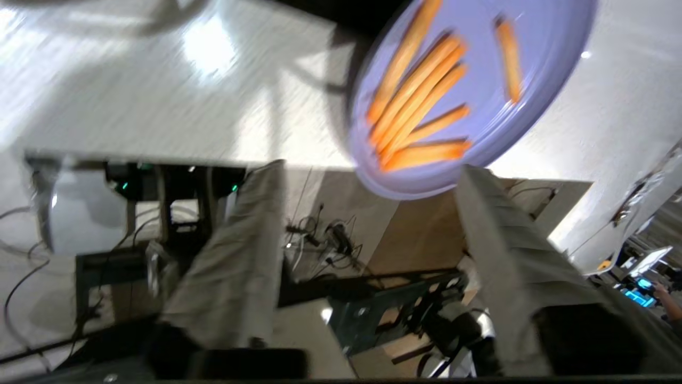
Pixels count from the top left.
nearer item, the plate near (479, 117) vs the spot at (555, 31): the spot at (555, 31)
nearer item, the spot at (62, 328) vs the spot at (463, 133): the spot at (463, 133)
nearer item, the spot at (213, 157) vs the spot at (449, 81): the spot at (213, 157)
nearer item, the spot at (381, 103) vs the spot at (85, 95): the spot at (85, 95)
d(the spot at (449, 81), the plate near (479, 117)): 0.068 m
